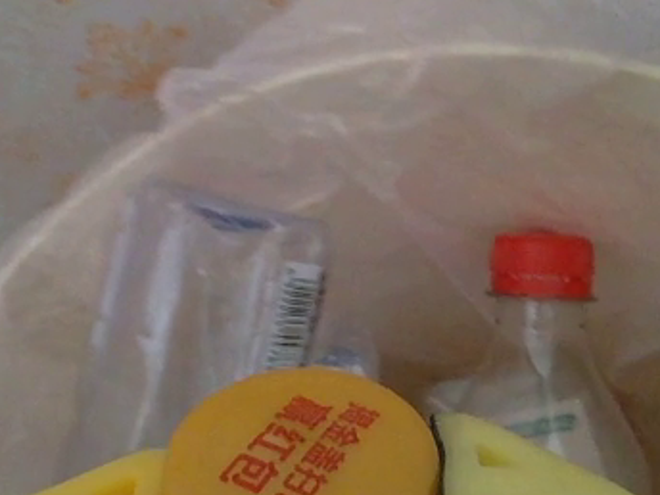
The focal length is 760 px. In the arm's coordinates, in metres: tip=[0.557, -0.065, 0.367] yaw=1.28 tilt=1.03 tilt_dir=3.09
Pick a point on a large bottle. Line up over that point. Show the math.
Large bottle: pixel (540, 386)
Going straight down, the gripper lands at: (295, 470)
Offset right in the image: about 0.019 m
Offset up in the image: about 0.045 m
Image right, in the arm's axes = (cos(yaw), sin(yaw)) = (cos(1.28), sin(1.28)) = (0.287, 0.958)
Image up, in the arm's axes = (-sin(yaw), cos(yaw)) = (-0.958, 0.287)
Move = offset right * image right + offset up * image up = 0.019 * (0.287, 0.958) + 0.045 * (-0.958, 0.287) = (-0.038, 0.031) m
New position = tip + move = (0.557, -0.065) + (-0.038, 0.031) = (0.519, -0.034) m
Distance to move = sqrt((-0.038)^2 + 0.031^2) = 0.049 m
Already lined up (within 0.02 m)? 0.049 >= 0.02, so no
